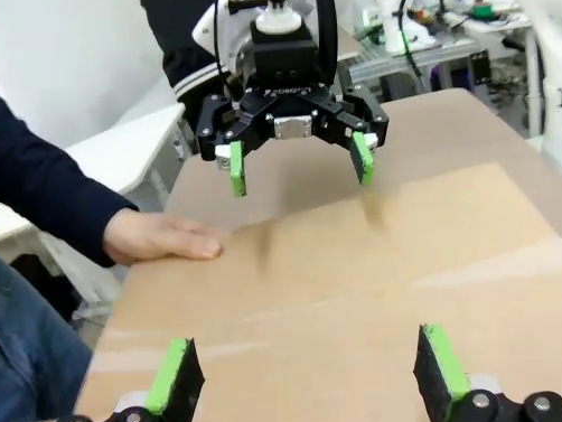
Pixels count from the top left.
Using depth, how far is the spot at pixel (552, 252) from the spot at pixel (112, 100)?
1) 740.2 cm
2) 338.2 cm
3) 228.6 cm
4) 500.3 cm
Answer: 3
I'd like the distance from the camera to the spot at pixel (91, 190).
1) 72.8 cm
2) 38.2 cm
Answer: 2
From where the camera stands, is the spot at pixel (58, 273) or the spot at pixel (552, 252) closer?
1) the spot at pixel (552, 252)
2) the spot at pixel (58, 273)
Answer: 1
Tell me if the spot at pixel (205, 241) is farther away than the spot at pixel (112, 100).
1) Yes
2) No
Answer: 2
